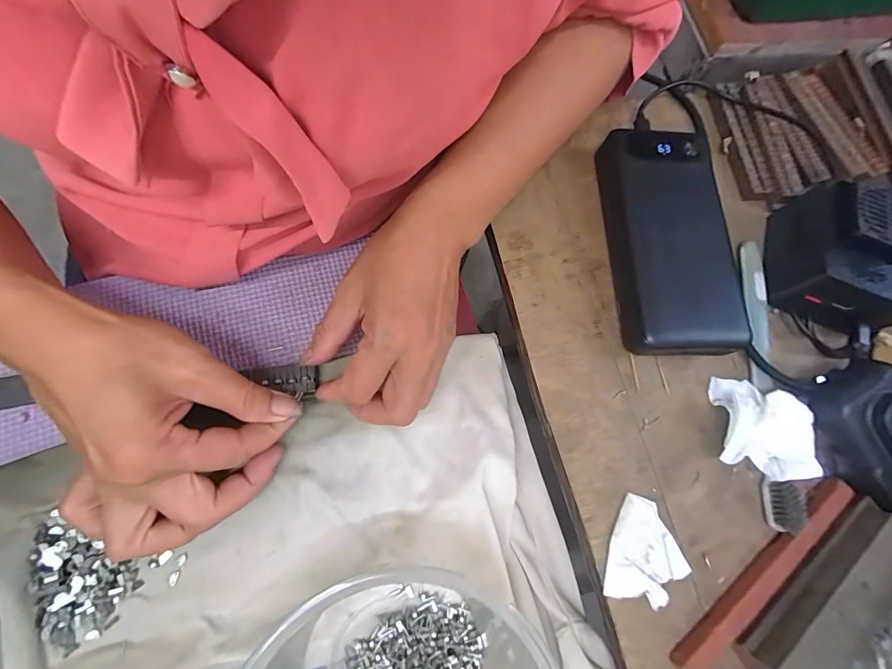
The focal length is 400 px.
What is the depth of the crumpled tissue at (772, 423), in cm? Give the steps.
Endpoints: (711, 377), (823, 475)
Actual size ≈ 8.8 cm
Size in the image = sqrt((823 - 711)^2 + (475 - 377)^2) = 149 px
Distance from the camera = focal length * actual size / size in the image = 400 * 8.8 / 149 = 23.6 cm
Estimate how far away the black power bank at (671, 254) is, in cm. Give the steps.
Endpoints: (654, 130), (689, 354)
Actual size ≈ 15.0 cm
Size in the image = sqrt((689 - 654)^2 + (354 - 130)^2) = 227 px
Distance from the camera = focal length * actual size / size in the image = 400 * 15.0 / 227 = 26.4 cm
